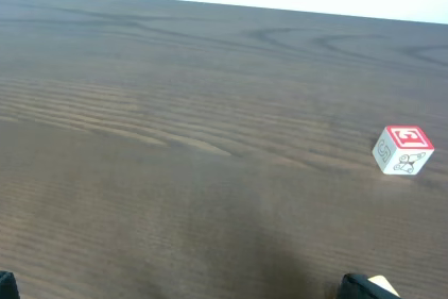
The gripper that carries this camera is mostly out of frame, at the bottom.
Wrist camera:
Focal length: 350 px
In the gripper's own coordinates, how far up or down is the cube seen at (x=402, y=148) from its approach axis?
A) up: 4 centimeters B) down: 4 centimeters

B

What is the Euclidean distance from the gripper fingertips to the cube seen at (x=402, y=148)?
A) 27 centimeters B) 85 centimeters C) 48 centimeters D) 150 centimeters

A

